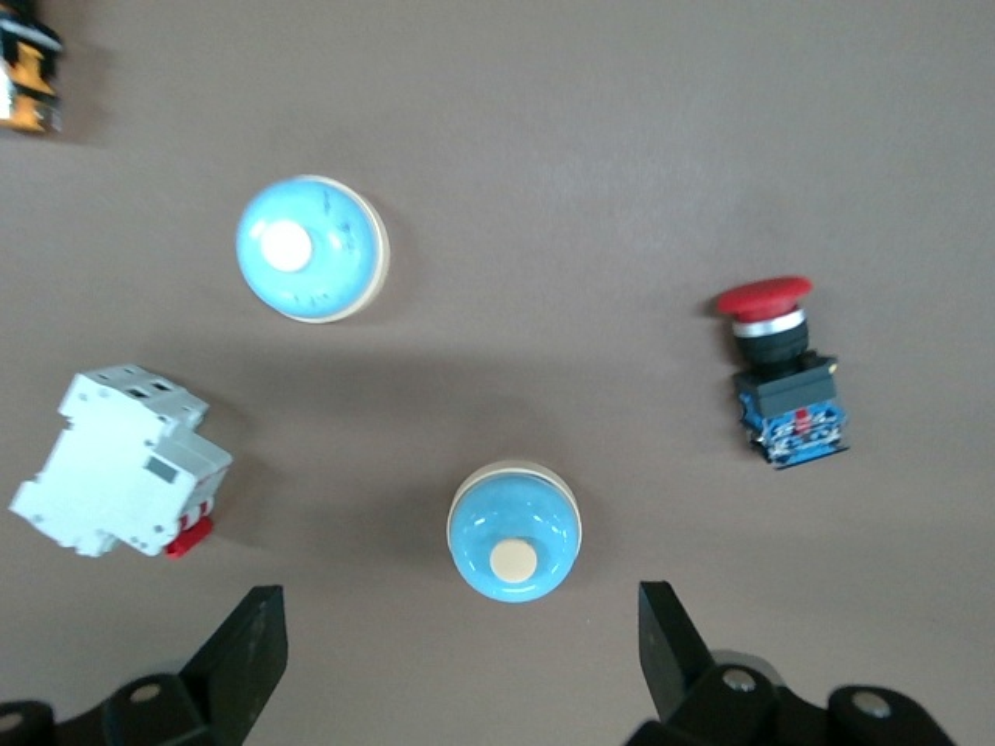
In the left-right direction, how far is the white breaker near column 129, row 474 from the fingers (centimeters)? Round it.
left 15 cm
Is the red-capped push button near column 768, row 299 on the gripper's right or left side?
right
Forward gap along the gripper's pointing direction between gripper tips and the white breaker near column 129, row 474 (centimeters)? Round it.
10 cm
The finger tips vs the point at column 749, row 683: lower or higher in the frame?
higher
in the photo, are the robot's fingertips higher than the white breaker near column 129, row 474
no
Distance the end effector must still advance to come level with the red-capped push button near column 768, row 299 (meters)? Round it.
0.09 m
